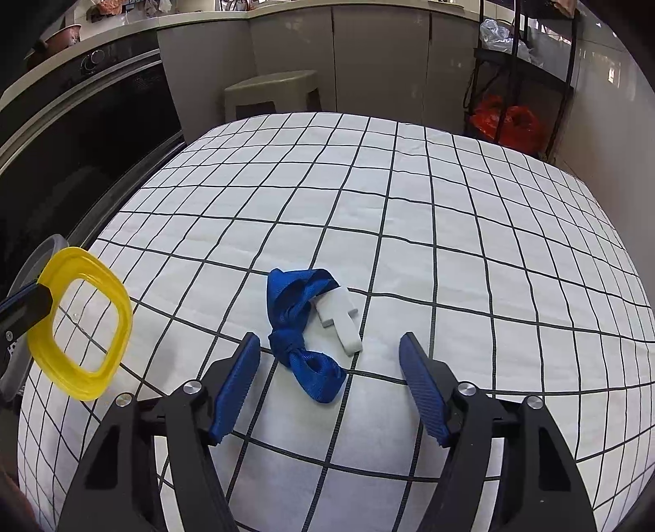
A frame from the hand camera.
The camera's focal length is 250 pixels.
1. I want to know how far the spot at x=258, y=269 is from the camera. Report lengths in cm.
15.8 cm.
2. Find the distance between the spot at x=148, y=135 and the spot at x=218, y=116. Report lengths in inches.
12.5 in.
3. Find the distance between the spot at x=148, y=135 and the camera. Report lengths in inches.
17.9 in.
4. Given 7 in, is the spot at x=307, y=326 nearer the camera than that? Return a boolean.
True
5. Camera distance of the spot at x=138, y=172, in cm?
47.2 cm.
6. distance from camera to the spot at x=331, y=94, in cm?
81.7 cm.
